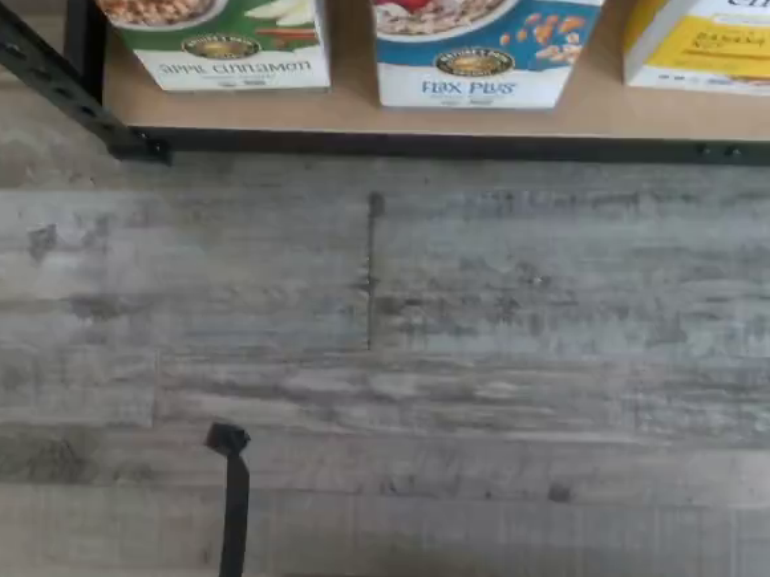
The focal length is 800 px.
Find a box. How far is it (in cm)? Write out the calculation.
Location: (202, 32)
Edges: (121, 35), (324, 35)
Size in pixels = 324 - 121 = 203 px
Real size ≈ 12.6 cm
Depth = focal length · real size / size in pixels = 800 · 12.6 / 203 = 49.7 cm
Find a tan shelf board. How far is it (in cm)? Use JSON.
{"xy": [598, 108], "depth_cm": 58.2}
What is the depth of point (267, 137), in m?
0.62
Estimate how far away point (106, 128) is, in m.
0.59
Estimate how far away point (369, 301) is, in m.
0.66
